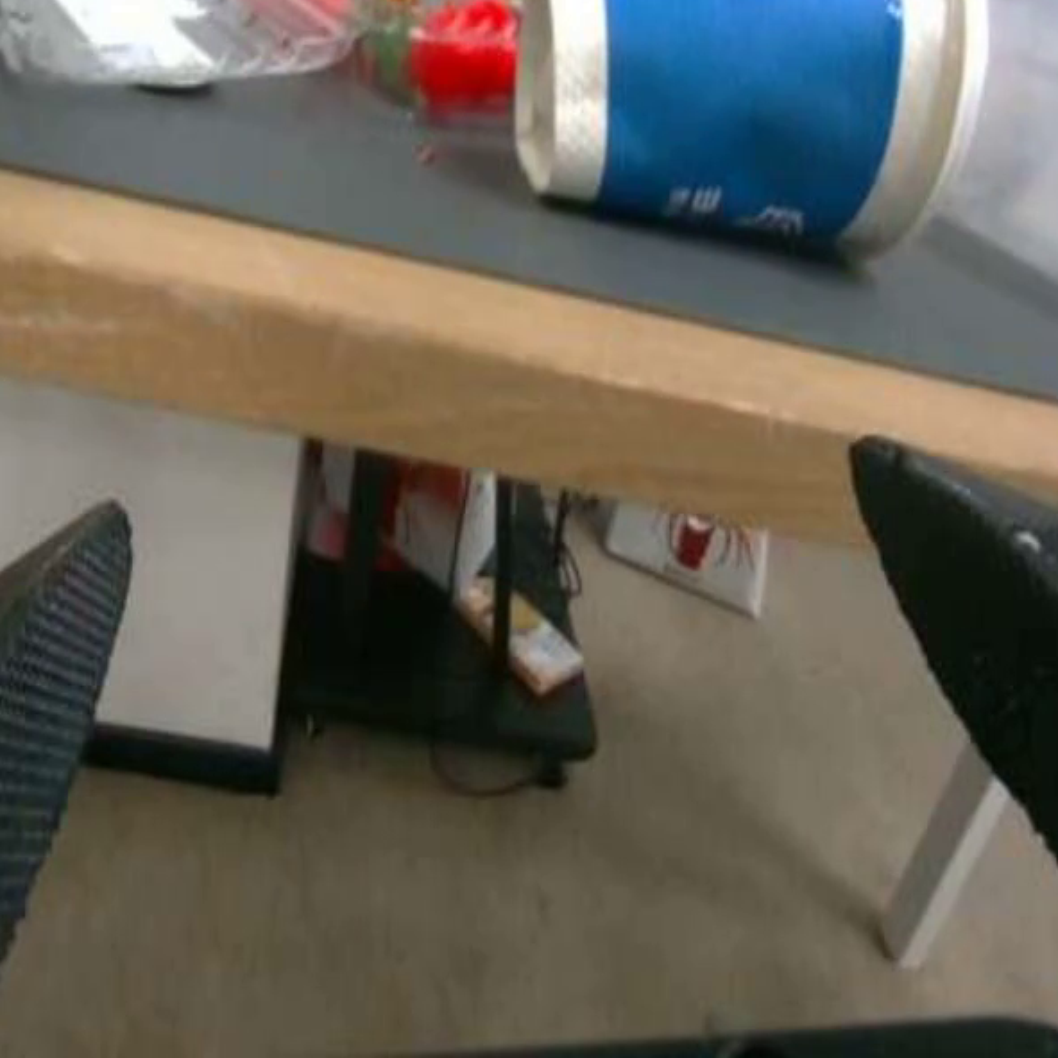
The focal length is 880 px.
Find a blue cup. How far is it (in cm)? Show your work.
Pixel: (767, 70)
Edge pixels: (520, 60), (983, 60)
Size in pixels = 983 - 520 = 463 px
Actual size ≈ 12.4 cm
Distance from the camera = focal length × actual size / size in pixels = 880 × 12.4 / 463 = 23.6 cm
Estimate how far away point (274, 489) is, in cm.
91.4
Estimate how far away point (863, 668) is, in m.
1.50
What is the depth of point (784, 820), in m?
1.20
